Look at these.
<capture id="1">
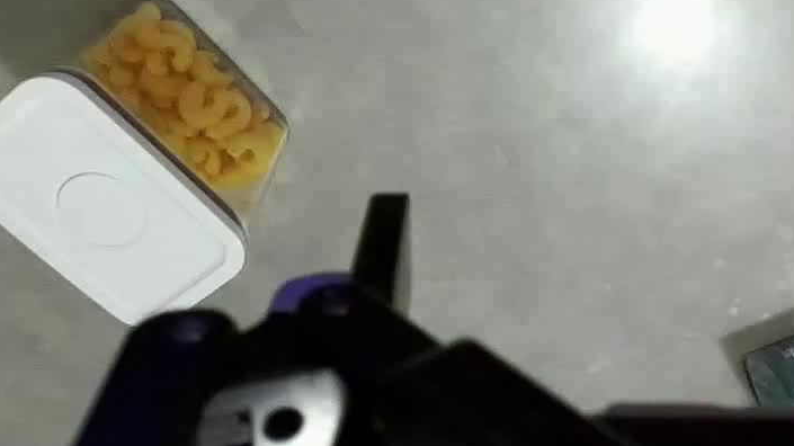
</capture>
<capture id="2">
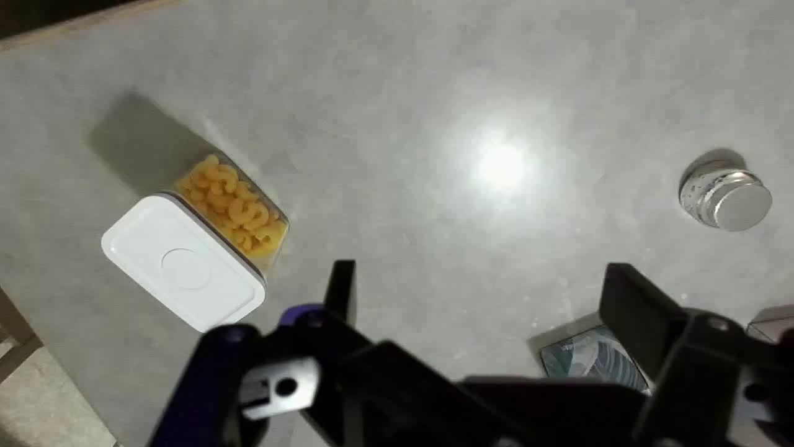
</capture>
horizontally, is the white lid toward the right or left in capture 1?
left
